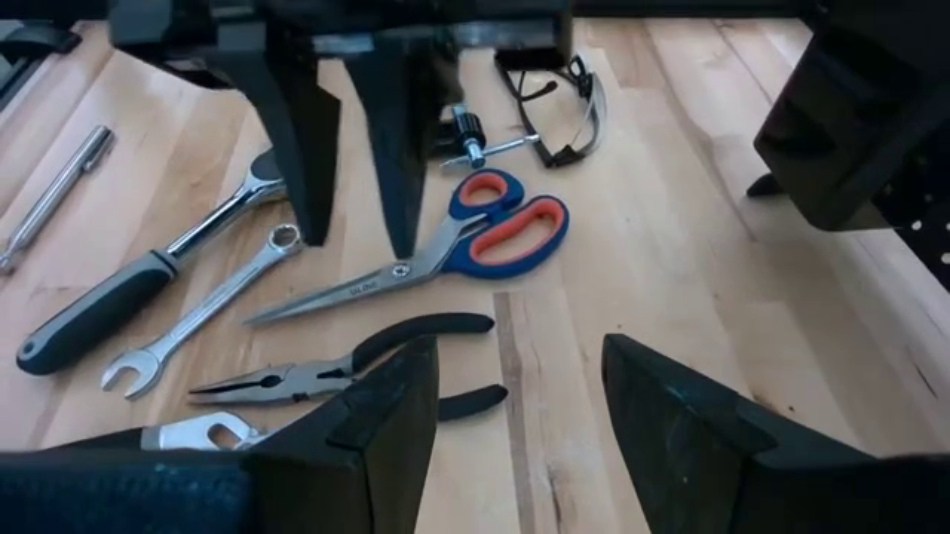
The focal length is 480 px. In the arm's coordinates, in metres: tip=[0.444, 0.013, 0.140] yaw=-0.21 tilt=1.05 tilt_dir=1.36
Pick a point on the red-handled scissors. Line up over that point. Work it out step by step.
Red-handled scissors: pixel (447, 257)
Going straight down, the gripper lands at: (498, 505)
Error right in the image ≈ -0.028 m
Error up in the image ≈ 0.134 m
Image right, in the arm's axes = (cos(yaw), sin(yaw)) = (cos(-0.21), sin(-0.21)) = (0.978, -0.208)
Image up, in the arm's axes = (-sin(yaw), cos(yaw)) = (0.208, 0.978)
Move = error right × image right + error up × image up = -0.028 × (0.978, -0.208) + 0.134 × (0.208, 0.978) = (0.000, 0.137) m
Goal = tip + move = (0.444, 0.013) + (0.000, 0.137) = (0.444, 0.150) m
Length of the move = √(0.000² + 0.137²) = 0.137 m
Lined up to begin with (within 0.02 m)? 0.137 ≥ 0.02, so no
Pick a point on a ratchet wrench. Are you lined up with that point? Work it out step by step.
Ratchet wrench: pixel (104, 303)
Going straight down, the gripper lands at: (498, 505)
Error right in the image ≈ -0.205 m
Error up in the image ≈ 0.088 m
Image right, in the arm's axes = (cos(yaw), sin(yaw)) = (cos(-0.21), sin(-0.21)) = (0.978, -0.208)
Image up, in the arm's axes = (-sin(yaw), cos(yaw)) = (0.208, 0.978)
Move = error right × image right + error up × image up = -0.205 × (0.978, -0.208) + 0.088 × (0.208, 0.978) = (-0.182, 0.129) m
Goal = tip + move = (0.444, 0.013) + (-0.182, 0.129) = (0.262, 0.142) m
Length of the move = √((-0.182)² + 0.129²) = 0.223 m
Lined up (within 0.02 m)? 0.223 ≥ 0.02, so no
